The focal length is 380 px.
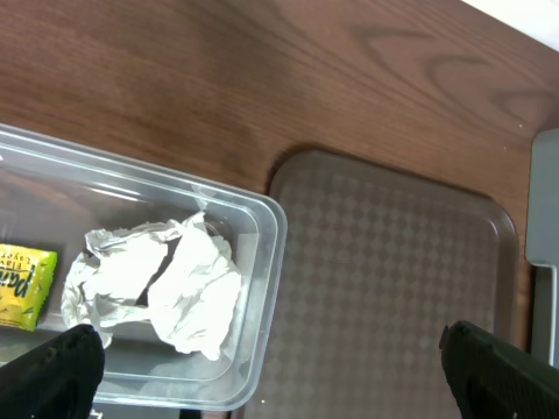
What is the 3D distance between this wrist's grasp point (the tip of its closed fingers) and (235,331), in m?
0.174

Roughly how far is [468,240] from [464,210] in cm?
3.4

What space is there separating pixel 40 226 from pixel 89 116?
9.5 cm

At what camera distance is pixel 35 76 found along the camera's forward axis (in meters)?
0.291

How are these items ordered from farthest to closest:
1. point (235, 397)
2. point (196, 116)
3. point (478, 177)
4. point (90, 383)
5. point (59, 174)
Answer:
point (478, 177) → point (196, 116) → point (59, 174) → point (235, 397) → point (90, 383)

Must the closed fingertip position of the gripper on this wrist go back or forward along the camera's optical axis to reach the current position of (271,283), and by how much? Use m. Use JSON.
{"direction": "forward", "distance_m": 0.147}

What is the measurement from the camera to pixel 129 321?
0.948ft

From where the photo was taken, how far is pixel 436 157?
1.389 feet

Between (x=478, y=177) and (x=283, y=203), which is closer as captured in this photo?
(x=283, y=203)

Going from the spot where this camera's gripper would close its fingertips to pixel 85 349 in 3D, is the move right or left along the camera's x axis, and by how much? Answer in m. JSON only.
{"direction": "left", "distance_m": 0.042}

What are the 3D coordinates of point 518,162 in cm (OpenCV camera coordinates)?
(29.3, -5.8, 46.8)

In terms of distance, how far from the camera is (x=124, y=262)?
257 mm

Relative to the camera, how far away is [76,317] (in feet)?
0.837

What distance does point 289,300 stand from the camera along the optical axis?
34.4 centimetres

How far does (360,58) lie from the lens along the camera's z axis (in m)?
0.401

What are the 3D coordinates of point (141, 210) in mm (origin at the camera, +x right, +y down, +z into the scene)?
(-113, 0, 307)

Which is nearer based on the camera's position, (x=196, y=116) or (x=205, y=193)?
(x=205, y=193)

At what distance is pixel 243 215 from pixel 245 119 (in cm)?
12.1

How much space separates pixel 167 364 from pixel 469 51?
47.4 centimetres

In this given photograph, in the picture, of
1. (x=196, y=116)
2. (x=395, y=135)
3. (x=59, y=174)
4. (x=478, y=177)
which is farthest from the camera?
(x=478, y=177)

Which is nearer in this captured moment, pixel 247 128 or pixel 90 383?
pixel 90 383

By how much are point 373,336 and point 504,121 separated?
1.025ft

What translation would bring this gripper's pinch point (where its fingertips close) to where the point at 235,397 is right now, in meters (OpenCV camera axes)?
(-0.023, 0.078, 0.129)

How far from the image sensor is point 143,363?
0.938ft

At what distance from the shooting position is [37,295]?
268mm

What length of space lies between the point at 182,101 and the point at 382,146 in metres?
0.207

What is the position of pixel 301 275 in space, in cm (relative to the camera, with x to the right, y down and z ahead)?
(2.0, 6.1, 35.1)
